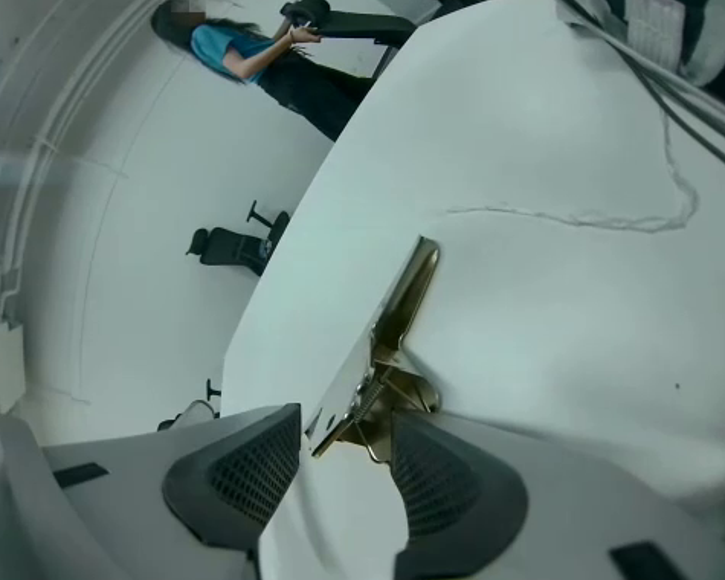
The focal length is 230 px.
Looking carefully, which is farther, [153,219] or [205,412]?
[153,219]

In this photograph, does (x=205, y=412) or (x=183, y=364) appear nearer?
(x=205, y=412)

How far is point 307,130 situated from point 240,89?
0.858 m

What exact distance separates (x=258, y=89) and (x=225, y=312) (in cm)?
242.8

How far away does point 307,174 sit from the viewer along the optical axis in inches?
93.90

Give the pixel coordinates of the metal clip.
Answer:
(391, 336)

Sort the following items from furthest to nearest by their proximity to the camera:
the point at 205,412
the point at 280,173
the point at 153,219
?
the point at 280,173 → the point at 153,219 → the point at 205,412

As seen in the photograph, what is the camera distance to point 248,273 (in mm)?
2226

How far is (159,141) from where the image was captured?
4.789 ft

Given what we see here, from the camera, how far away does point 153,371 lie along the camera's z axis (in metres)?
1.776

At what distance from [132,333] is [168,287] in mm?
622

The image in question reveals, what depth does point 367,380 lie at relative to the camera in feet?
0.430

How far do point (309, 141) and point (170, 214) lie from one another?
1667 millimetres

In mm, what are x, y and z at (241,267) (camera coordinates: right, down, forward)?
(-1240, -231, 2178)

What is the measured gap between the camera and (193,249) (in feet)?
5.726

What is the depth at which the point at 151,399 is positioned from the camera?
178.1 centimetres

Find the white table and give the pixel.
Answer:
(571,322)

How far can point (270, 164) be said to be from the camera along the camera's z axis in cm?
212.7

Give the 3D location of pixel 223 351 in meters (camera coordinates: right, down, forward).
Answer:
(-1.501, 0.678, 2.196)
